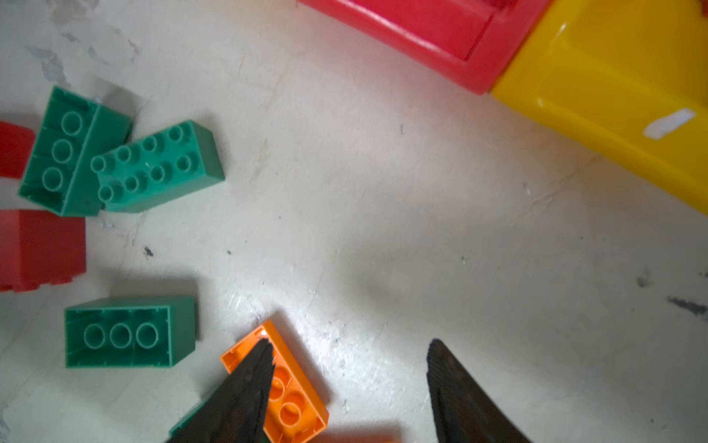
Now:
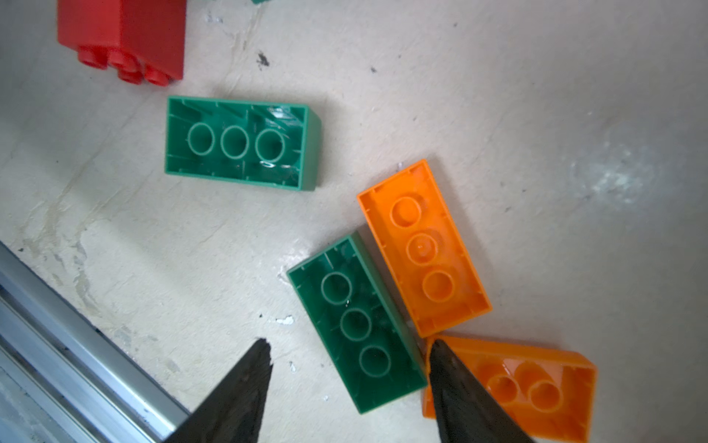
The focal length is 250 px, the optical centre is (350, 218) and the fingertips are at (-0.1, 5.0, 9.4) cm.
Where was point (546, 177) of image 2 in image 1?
[358, 313]
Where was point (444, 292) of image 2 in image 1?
[294, 419]
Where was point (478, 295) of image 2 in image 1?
[316, 418]
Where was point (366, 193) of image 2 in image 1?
[226, 354]
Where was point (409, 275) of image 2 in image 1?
[267, 410]
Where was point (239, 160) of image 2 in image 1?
[125, 348]
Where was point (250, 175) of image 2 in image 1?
[134, 360]
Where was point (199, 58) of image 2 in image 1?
[98, 255]
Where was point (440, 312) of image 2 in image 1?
[293, 433]
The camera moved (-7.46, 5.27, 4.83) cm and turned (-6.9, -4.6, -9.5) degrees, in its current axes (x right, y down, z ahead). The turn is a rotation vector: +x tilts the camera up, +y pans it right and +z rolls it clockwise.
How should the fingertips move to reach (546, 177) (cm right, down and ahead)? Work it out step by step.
In image 1: (358, 313)
Lens distortion: small
Without the rotation = (358, 313) rotated by (6.9, 4.6, 9.5) degrees = (365, 282)
Shift in x = 365 - 546 = -181 px
Pixels from centre = 365 - 350 = 15 px
Depth = (focal length * move right - pixels from centre * move ahead) / shift = (250 * (-7.46) - 15 * 4.83) / (-181) = (-1865 - 72.45) / (-181) = -1937.45 / (-181) = 10.7 cm
Right of the camera = (x - centre x) * depth / focal length = (546 - 350) * 10.7 / 250 = 8.4 cm
Down from the camera = (y - centre y) * depth / focal length = (177 - 218) * 10.7 / 250 = -1.8 cm
Offset = (right, down, depth) - fingertips = (8.4, -1.8, 10.7) - (-0.1, 5.0, 9.4) = (8.5, -6.8, 1.3) cm
If I closed now, would that point be between the fingertips? no
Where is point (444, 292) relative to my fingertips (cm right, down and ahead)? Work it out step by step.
In image 1: (294, 419)
Lens distortion: small
Without the rotation = (294, 419) rotated by (6.9, 4.6, 9.5) degrees = (291, 362)
Shift in x = 291 - 444 = -153 px
Pixels from centre = 291 - 350 = -59 px
Depth = (focal length * move right - pixels from centre * move ahead) / shift = (250 * (-7.46) - (-59) * 4.83) / (-153) = (-1865 - (-284.97)) / (-153) = -1580.03 / (-153) = 10.3 cm
Right of the camera ~ 3.9 cm
Down from the camera ~ 2.9 cm
Offset = (right, down, depth) - fingertips = (3.9, 2.9, 10.3) - (-0.1, 5.0, 9.4) = (4.0, -2.1, 0.9) cm
If I closed now, would that point be between the fingertips? no
